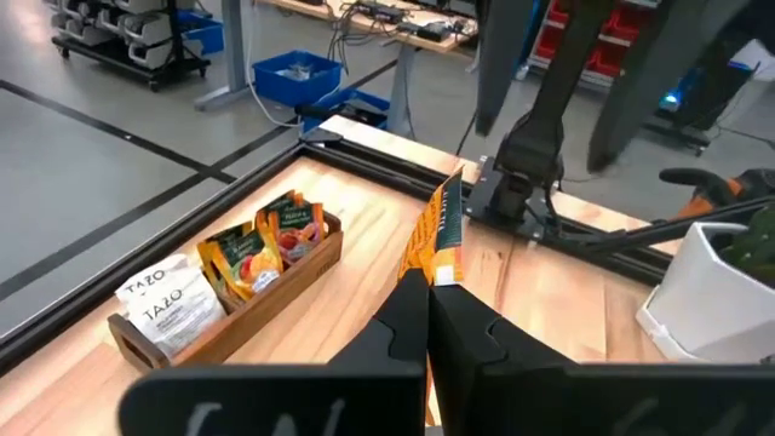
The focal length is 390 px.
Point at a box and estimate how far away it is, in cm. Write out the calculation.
Position in the image: (283, 90)
Opposite edges: (254, 78), (339, 78)
Apparent span = 339 − 254 = 85 px
Actual span ≈ 61.0 cm
Distance = focal length × actual span / apparent span = 390 × 61.0 / 85 = 279.9 cm
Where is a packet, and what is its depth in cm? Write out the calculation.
Position in the image: (294, 222)
Opposite edges: (293, 207), (304, 254)
Apparent span = √((304 − 293)² + (254 − 207)²) = 48 px
Actual span ≈ 5.7 cm
Distance = focal length × actual span / apparent span = 390 × 5.7 / 48 = 46.3 cm
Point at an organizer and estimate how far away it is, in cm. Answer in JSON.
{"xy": [237, 327], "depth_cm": 38.2}
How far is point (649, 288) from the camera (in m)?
0.569
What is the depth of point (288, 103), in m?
2.786
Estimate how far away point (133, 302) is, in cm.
33.8
